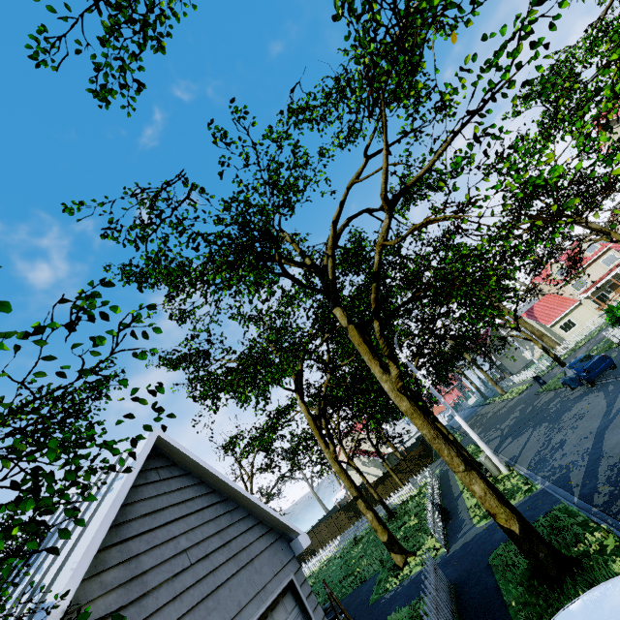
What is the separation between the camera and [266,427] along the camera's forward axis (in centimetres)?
1786

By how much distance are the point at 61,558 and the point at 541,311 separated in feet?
181

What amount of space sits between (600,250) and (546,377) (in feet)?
78.4

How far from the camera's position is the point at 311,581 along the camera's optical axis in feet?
75.0

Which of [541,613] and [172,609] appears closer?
[172,609]

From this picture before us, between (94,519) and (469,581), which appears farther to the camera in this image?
(469,581)

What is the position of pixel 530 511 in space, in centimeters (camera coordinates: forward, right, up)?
(988, 702, -643)

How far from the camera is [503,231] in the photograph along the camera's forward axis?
28.0 ft

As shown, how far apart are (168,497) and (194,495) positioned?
2.11 ft

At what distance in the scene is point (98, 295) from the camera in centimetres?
179

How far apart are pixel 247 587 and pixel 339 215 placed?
9.88 m

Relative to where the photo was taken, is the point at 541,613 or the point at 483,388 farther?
the point at 483,388

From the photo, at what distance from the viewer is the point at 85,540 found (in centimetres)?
411

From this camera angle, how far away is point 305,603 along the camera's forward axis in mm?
6586

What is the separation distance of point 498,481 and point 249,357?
1306 centimetres

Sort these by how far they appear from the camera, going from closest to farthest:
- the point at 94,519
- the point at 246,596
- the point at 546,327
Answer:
the point at 94,519, the point at 246,596, the point at 546,327

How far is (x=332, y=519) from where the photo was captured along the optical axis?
37.8m

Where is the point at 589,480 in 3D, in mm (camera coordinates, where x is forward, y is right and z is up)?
(9156, 8255, -5050)

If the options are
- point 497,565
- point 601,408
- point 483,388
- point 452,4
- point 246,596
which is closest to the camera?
point 452,4

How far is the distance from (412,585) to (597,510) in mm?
6547

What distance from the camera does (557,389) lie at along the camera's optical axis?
914 inches

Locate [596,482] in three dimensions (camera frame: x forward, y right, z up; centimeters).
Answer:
(882, 815, -492)

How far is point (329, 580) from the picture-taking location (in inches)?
760
